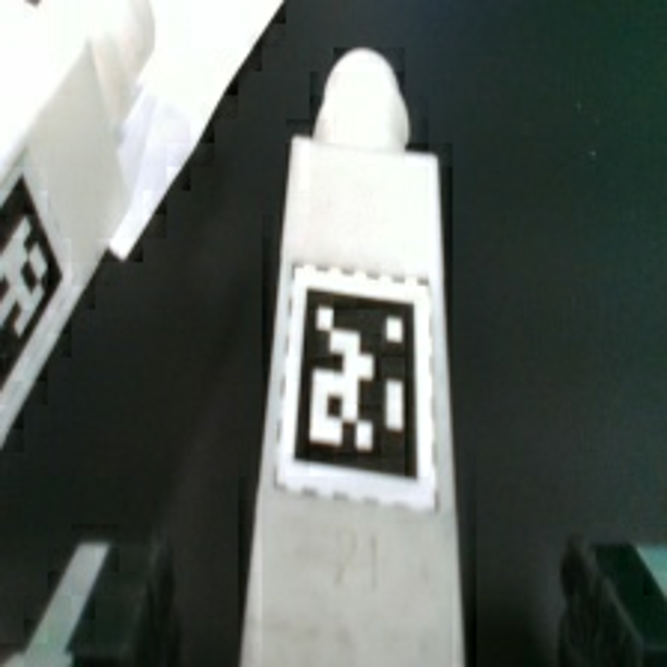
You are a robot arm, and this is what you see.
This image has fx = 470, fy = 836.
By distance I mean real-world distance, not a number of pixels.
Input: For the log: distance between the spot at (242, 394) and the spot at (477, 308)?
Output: Roughly 0.062 metres in a straight line.
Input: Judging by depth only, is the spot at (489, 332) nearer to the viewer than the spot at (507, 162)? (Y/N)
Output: Y
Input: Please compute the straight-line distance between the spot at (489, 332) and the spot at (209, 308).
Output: 0.072 metres
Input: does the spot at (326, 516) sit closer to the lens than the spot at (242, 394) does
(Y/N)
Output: Y
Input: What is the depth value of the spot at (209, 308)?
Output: Around 0.120 metres.
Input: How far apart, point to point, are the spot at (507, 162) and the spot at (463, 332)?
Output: Around 0.041 metres, point to point.
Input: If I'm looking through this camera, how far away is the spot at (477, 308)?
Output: Close to 0.125 metres.
